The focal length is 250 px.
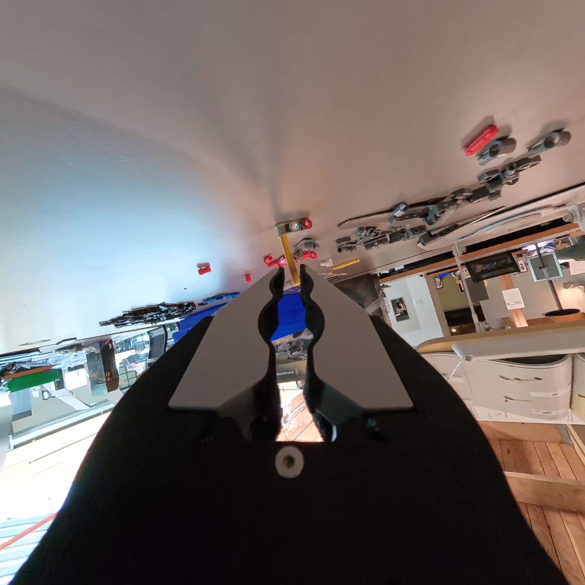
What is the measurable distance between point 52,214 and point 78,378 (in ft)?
10.29

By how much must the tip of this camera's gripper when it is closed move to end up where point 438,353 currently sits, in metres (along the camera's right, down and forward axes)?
(0.224, 0.109, 0.226)

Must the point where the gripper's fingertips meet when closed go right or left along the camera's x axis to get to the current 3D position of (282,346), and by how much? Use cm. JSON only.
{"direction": "left", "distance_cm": 3.3}

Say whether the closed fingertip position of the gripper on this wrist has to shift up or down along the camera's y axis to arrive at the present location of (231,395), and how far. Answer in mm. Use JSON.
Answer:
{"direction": "down", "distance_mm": 42}

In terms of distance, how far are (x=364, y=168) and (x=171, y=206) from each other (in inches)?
3.46

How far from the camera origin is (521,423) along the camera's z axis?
360.2cm

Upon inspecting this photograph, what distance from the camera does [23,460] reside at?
419.6 cm

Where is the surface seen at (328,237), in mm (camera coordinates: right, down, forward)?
(31, -48, 214)

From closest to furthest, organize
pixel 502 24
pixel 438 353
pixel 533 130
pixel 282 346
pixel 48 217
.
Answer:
1. pixel 502 24
2. pixel 48 217
3. pixel 533 130
4. pixel 438 353
5. pixel 282 346

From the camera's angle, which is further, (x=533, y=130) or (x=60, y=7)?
(x=533, y=130)

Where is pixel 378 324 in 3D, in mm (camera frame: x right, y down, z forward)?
(32, 12, 91)

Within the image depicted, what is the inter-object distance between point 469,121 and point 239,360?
127 millimetres

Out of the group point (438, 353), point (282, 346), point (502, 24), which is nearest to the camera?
point (502, 24)

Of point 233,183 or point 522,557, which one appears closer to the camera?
point 522,557

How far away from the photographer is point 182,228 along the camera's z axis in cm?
12.6

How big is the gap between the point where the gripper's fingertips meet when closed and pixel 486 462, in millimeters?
119

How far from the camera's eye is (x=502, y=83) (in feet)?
0.27

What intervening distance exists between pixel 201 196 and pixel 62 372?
2940 mm

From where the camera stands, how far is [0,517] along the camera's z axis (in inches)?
150.40

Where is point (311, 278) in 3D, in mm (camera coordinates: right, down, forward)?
(9, -6, 117)

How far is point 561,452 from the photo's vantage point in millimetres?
3220

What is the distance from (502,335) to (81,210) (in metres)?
0.44

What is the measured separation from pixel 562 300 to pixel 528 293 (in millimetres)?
454

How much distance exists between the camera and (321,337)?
0.09 meters

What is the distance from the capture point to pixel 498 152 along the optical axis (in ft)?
0.39

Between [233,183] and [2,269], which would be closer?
[233,183]

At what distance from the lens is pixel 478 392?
0.42 meters
